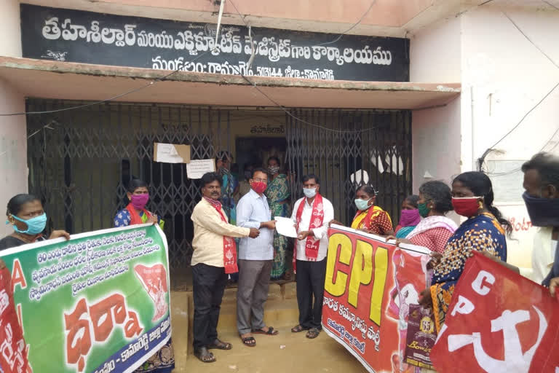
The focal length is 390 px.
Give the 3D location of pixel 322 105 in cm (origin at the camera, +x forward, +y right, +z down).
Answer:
(517, 57, -107)

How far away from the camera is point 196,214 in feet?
12.3

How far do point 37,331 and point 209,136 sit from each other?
328cm

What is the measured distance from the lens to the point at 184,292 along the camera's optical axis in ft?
16.0

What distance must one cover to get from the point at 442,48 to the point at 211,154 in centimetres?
339

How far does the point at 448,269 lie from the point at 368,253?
943mm

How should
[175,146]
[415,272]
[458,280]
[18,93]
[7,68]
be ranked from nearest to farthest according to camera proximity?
1. [458,280]
2. [415,272]
3. [7,68]
4. [18,93]
5. [175,146]

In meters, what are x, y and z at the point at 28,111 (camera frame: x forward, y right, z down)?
(4.44, -2.83, -0.84)

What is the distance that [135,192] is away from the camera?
3607 millimetres

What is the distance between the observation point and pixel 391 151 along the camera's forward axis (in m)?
5.80

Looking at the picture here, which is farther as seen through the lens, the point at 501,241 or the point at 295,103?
the point at 295,103

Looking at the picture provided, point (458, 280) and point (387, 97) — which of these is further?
point (387, 97)

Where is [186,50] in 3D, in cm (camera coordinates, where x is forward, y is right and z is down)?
(494, -117, -171)

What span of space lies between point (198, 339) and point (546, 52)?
18.5ft

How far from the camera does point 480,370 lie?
197 centimetres

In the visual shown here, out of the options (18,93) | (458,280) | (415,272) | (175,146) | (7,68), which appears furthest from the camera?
(175,146)

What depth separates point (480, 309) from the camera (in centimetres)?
200

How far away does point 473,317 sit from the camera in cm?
203

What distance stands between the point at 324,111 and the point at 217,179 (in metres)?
2.18

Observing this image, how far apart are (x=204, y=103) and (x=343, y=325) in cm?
304

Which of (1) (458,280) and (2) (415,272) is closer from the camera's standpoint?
(1) (458,280)

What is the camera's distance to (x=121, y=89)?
4.12 meters

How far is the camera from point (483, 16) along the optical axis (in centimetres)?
502
